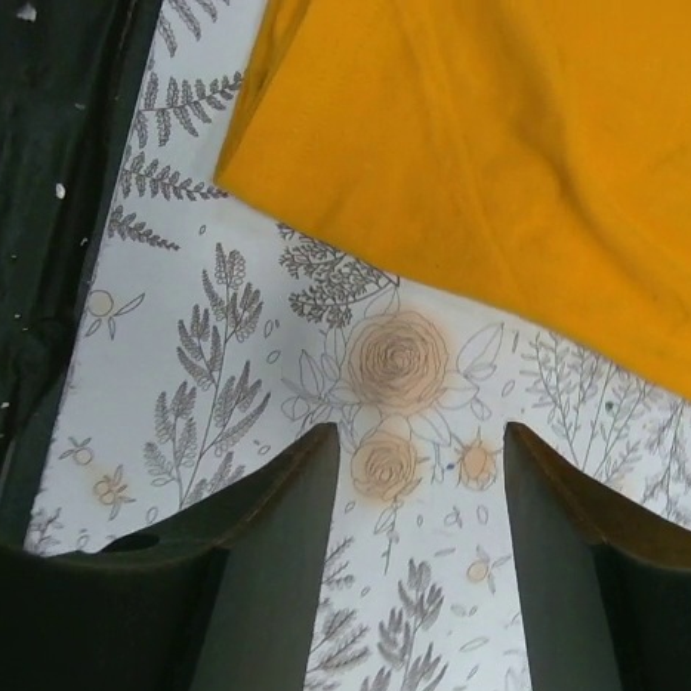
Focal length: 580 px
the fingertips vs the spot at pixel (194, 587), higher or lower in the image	higher
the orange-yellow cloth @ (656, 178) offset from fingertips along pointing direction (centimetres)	12.7
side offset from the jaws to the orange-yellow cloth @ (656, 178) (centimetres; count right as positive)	9.4
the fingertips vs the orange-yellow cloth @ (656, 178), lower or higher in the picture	lower
